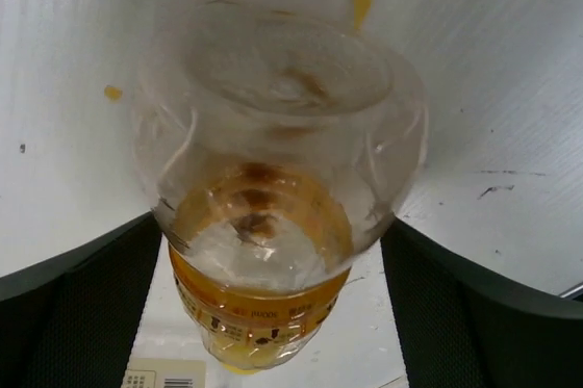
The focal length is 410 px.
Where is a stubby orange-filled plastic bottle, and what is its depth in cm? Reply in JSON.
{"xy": [281, 123], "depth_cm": 11.9}
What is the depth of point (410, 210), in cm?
17.7
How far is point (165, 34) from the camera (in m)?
0.107
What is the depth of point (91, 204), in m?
0.155
